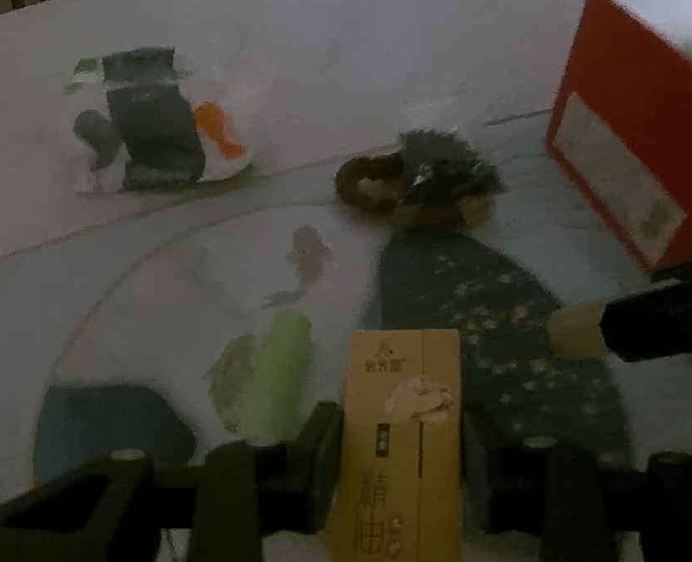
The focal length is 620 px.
camera depth of the spot at pixel column 516, row 223: 304mm
sensor-to-spot at pixel column 466, row 192 distance: 287mm
depth to the spot at pixel column 316, row 555: 198mm
